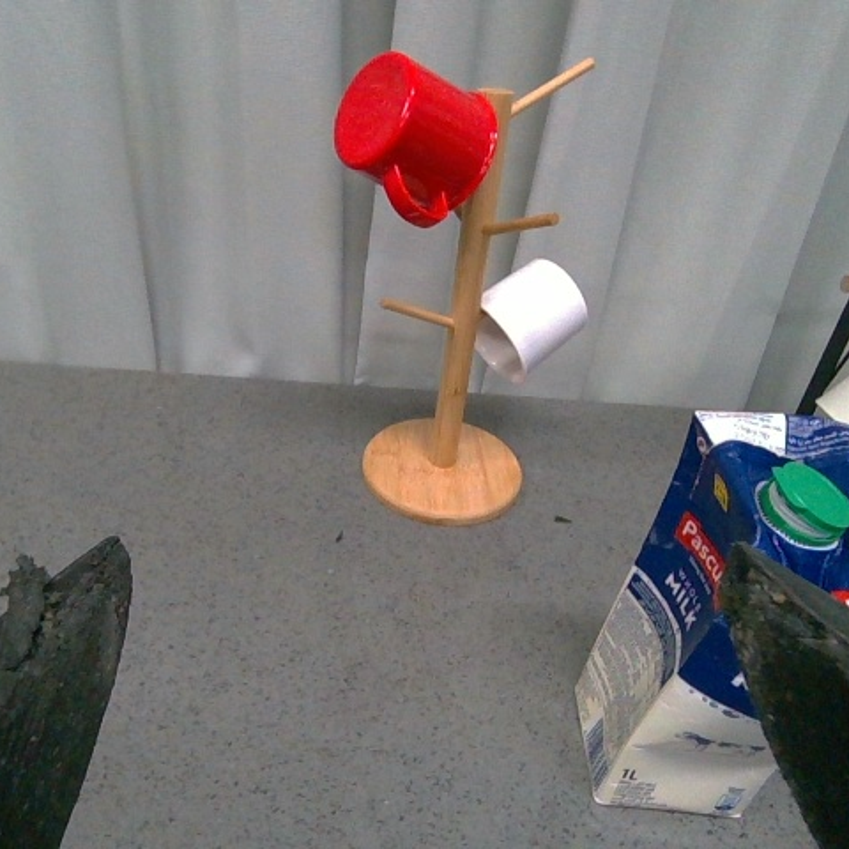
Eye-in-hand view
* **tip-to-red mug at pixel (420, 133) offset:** Right 2.7 cm, up 2.0 cm, forward 33.2 cm.
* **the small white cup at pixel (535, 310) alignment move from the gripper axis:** Right 11.9 cm, down 10.4 cm.
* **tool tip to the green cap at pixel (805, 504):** 21.9 cm.
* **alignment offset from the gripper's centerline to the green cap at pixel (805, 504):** Right 15.6 cm, down 8.1 cm.
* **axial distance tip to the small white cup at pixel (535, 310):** 39.9 cm.
